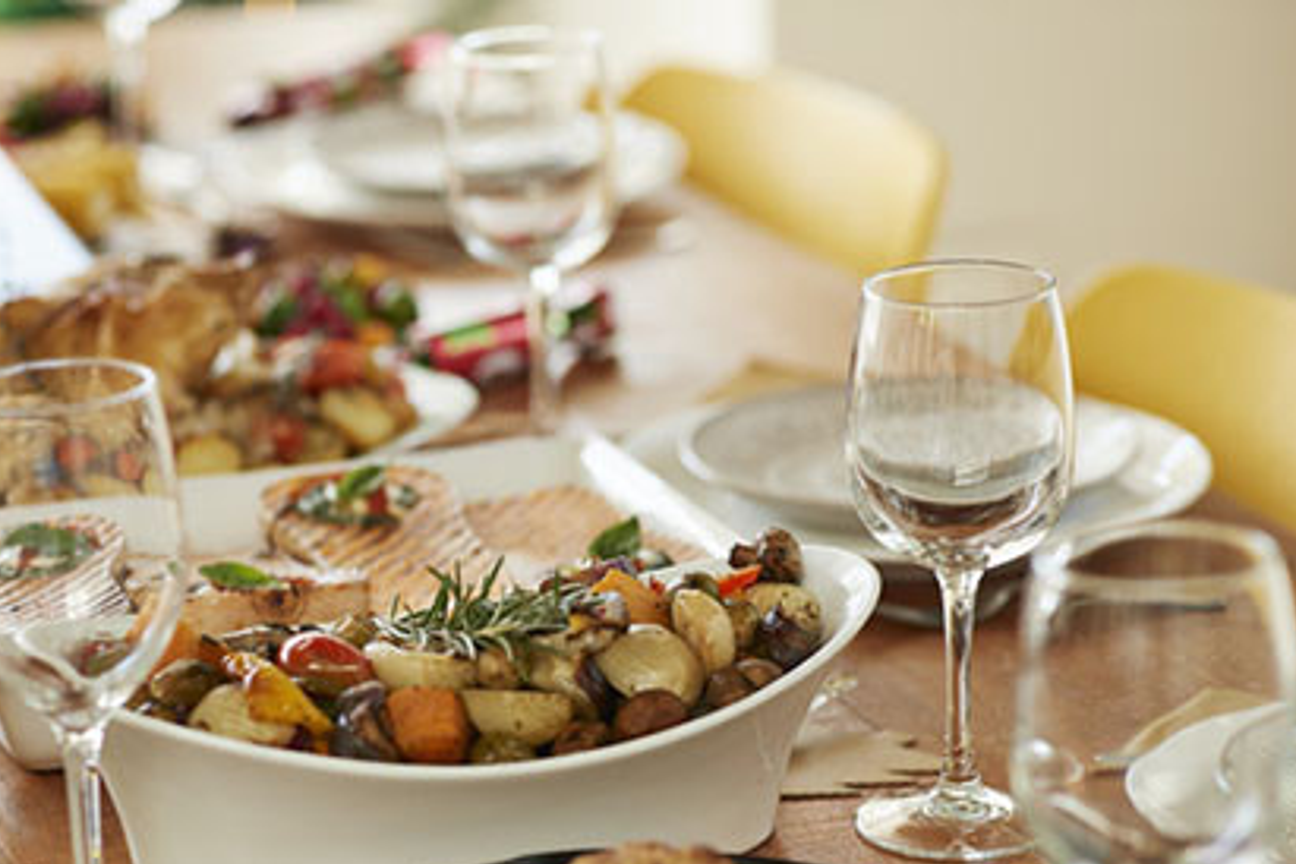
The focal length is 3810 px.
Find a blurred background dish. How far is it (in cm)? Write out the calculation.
Position in the image: (1092, 506)
Edge pixels: (651, 468), (1206, 480)
Apparent span = √((1206 − 651)² + (480 − 468)²) = 555 px
Actual span ≈ 26.0 cm
Distance from the camera = focal length × actual span / apparent span = 3810 × 26.0 / 555 = 178.5 cm
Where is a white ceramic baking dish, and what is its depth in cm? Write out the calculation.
Position in the image: (443, 811)
Edge pixels: (26, 761), (871, 610)
Apparent span = √((871 − 26)² + (761 − 610)²) = 858 px
Actual span ≈ 31.0 cm
Distance from the camera = focal length × actual span / apparent span = 3810 × 31.0 / 858 = 137.7 cm
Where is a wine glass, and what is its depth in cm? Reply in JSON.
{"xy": [1158, 805], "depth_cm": 114.5}
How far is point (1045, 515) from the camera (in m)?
1.414
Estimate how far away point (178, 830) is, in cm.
138.7
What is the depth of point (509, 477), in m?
1.767
